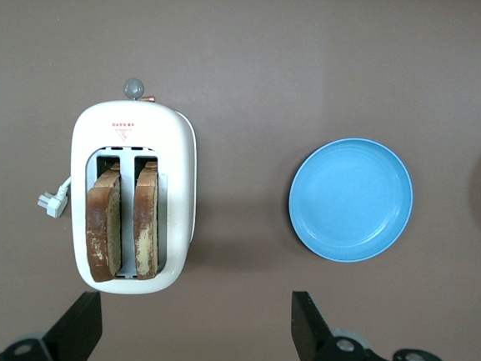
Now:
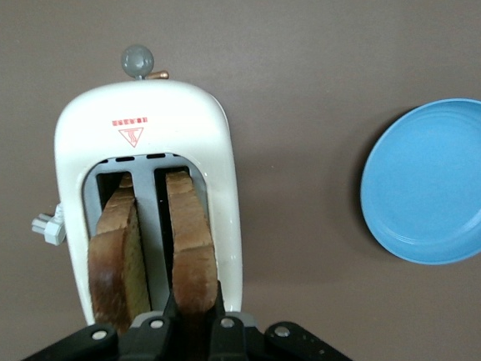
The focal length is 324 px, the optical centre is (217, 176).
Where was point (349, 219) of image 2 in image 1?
[282, 222]
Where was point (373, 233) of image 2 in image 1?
[299, 234]
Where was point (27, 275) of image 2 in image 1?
[26, 241]
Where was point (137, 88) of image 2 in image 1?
[130, 105]
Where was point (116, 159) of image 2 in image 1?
[111, 148]
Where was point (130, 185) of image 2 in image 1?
[118, 168]
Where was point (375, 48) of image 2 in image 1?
[307, 97]
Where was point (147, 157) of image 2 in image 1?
[131, 148]
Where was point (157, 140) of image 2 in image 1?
[139, 138]
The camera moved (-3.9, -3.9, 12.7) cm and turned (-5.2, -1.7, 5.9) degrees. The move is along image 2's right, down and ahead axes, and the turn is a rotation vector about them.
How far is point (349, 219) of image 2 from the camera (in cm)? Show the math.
Match in image 1: (282, 222)
Lens distortion: small
Without the rotation = (282, 222) rotated by (5.2, 1.7, -5.9) degrees = (294, 185)
Shift in x = 294 - 349 = -55 px
Pixels from centre = 294 - 217 = 77 px
Depth = (focal length × move right - pixels from centre × move ahead) / shift = (324 × (-3.9) - 77 × 12.7) / (-55) = (-1263.6 - 977.9) / (-55) = -2241.5 / (-55) = 40.8 cm
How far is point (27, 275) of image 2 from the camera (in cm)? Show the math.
Match in image 1: (26, 241)
Lens distortion: small
Without the rotation = (26, 241) rotated by (5.2, 1.7, -5.9) degrees = (48, 228)
Shift in y = 228 - 275 = -47 px
Pixels from centre = 228 - 176 = 52 px
Depth = (focal length × move down - pixels from centre × move ahead) / shift = (324 × (-3.9) - 52 × 12.7) / (-47) = (-1263.6 - 660.4) / (-47) = -1924 / (-47) = 40.9 cm
